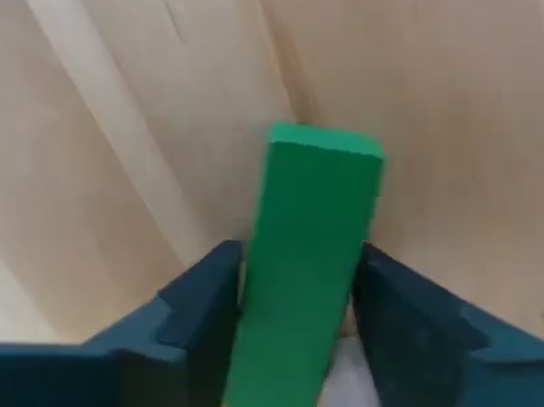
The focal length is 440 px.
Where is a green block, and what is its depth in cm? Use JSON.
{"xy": [324, 162], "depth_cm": 7.9}
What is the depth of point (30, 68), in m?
0.099
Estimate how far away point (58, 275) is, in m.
0.115
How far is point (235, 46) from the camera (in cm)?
9.1
